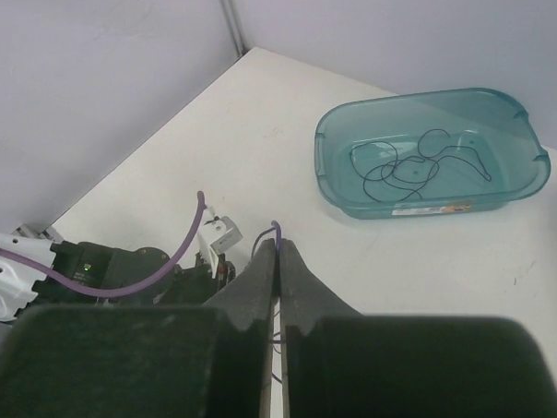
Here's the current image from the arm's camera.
Of the spot at 295,134 and the spot at 529,166, the more distant from the viewpoint is the spot at 295,134.
The range from the camera to the spot at 36,280 is 39 cm.
The spot at 242,221 appears at a camera distance of 70 cm.
Along the camera's viewing axis, the spot at 208,17 is 93 cm out.
